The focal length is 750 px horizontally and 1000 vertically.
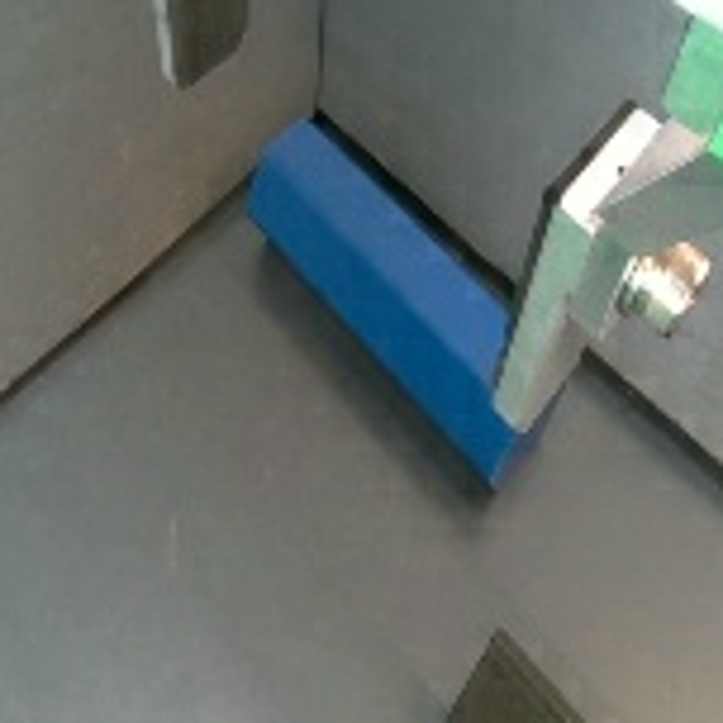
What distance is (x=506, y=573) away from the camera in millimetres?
306

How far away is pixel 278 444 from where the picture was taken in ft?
1.06

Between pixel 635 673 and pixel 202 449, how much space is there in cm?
18.5

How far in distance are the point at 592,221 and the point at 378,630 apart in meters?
0.20

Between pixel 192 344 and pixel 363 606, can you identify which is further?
pixel 192 344

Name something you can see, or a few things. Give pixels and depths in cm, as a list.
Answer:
- hexagon (382,292): 31.2 cm

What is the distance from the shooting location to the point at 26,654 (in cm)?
27.7

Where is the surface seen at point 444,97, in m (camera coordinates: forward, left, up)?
(0.374, -0.041, 0.099)

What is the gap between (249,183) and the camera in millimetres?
389

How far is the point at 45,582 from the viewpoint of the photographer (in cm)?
28.9

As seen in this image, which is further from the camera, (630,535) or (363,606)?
(630,535)

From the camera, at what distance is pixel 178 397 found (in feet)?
1.08

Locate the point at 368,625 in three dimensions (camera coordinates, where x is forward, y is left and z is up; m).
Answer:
(0.292, -0.002, -0.077)

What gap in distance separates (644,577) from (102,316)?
253mm

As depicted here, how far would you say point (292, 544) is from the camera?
0.30 metres

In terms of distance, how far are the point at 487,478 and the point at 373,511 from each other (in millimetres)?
49

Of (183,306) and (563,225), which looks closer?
(563,225)

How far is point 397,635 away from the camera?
0.955 feet
